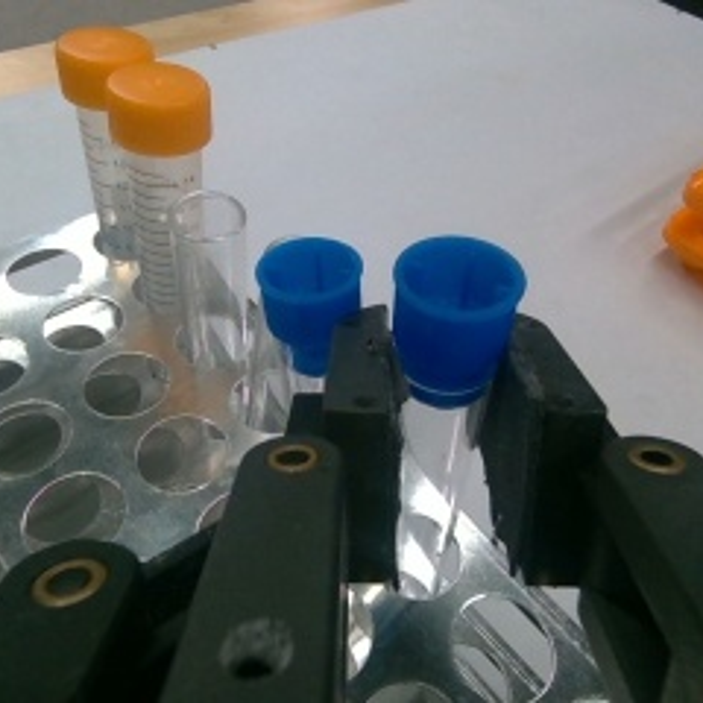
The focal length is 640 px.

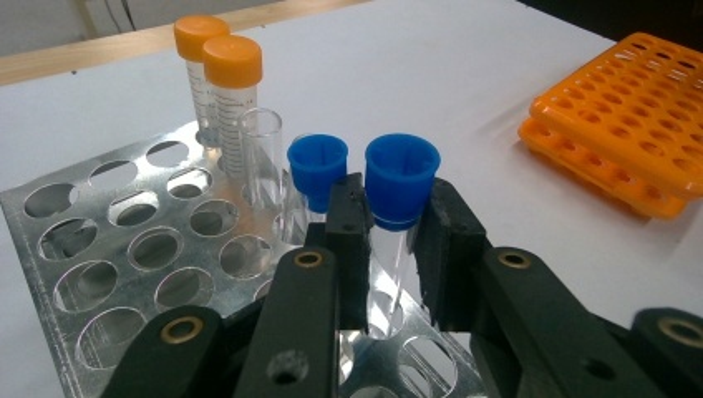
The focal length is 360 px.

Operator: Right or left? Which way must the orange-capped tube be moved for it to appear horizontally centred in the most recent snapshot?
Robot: Right
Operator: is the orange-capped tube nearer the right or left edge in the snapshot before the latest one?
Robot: Left
